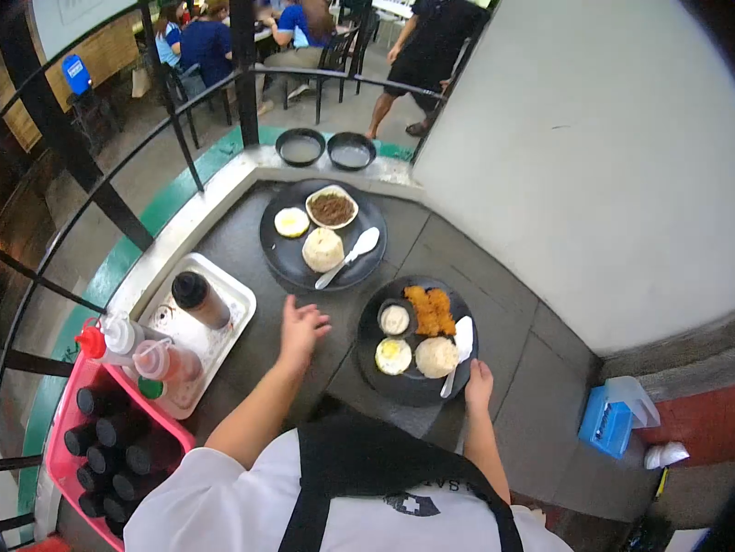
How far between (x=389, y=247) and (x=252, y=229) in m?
0.307

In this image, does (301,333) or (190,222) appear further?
(190,222)

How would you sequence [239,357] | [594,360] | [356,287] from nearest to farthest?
[239,357]
[356,287]
[594,360]

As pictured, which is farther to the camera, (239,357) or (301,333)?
(239,357)

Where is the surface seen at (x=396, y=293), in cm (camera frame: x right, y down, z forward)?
(6.1, 3.5, 58.2)

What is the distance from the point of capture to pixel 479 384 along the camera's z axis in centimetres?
51.5

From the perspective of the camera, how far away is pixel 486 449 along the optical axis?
417 mm

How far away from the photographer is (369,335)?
0.540 metres

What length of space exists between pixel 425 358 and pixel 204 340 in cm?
43.4

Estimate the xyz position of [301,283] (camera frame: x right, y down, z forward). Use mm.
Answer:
(-131, 14, 557)

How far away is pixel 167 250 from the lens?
464 mm

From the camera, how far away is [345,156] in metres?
0.601

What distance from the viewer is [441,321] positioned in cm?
57.4

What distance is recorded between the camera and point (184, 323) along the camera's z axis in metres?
0.475

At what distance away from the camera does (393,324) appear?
551 mm

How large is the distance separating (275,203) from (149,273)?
1.039 feet

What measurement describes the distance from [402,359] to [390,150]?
53.4cm

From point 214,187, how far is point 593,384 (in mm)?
1197

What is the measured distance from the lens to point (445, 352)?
517 mm

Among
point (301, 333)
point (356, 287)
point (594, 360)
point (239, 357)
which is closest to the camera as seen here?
point (301, 333)

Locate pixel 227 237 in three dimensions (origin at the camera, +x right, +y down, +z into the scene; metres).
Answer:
(-0.307, -0.086, 0.567)

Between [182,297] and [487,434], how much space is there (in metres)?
0.569
